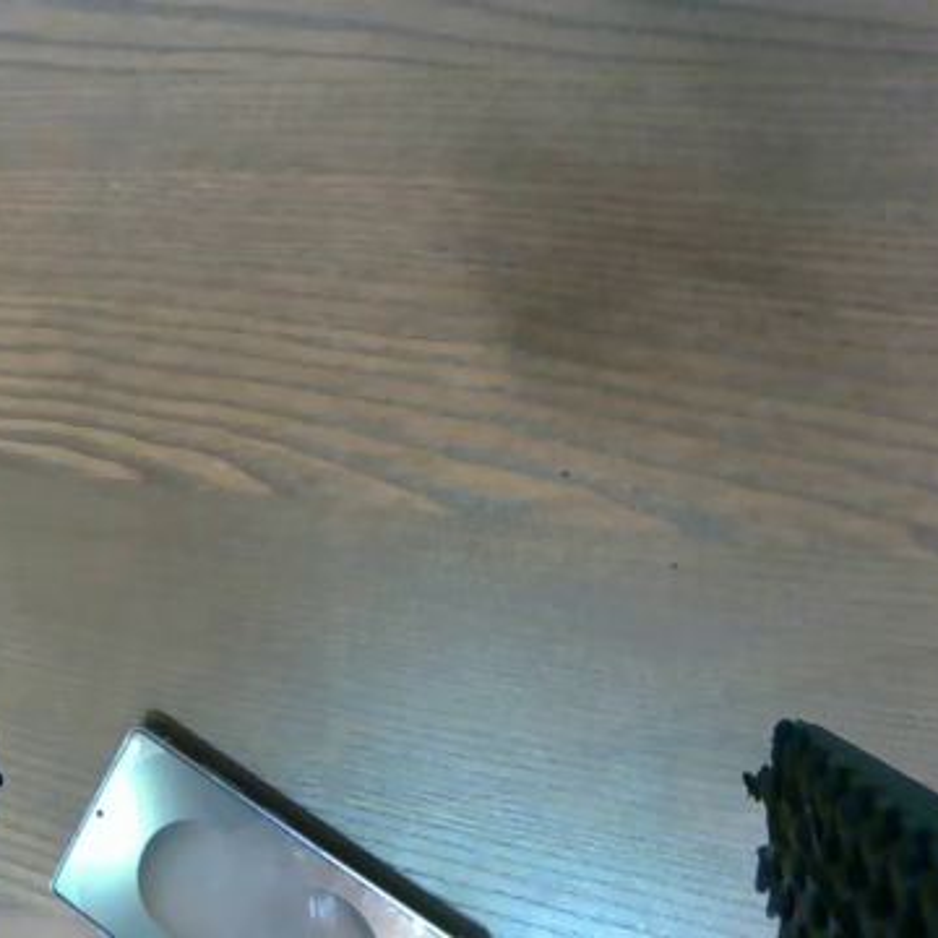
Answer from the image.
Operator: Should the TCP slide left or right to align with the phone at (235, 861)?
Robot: left
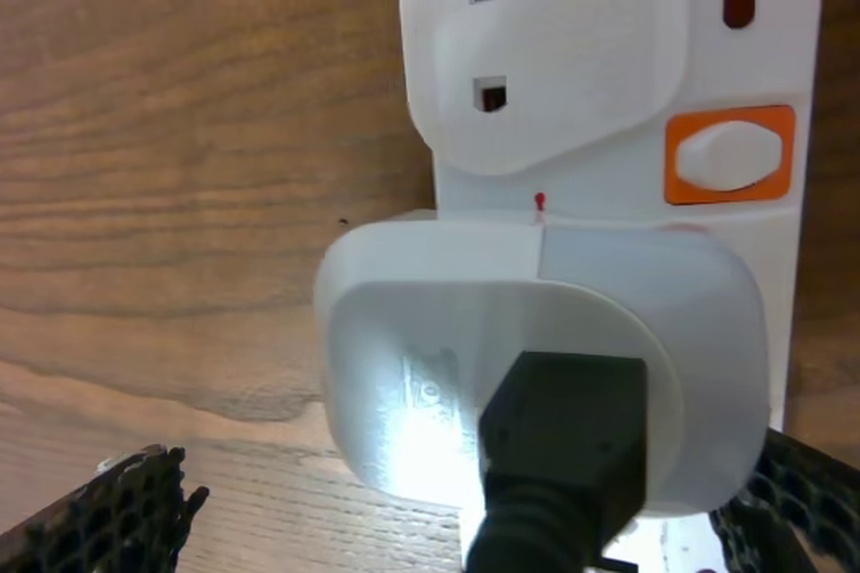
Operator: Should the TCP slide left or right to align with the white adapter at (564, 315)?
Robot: right
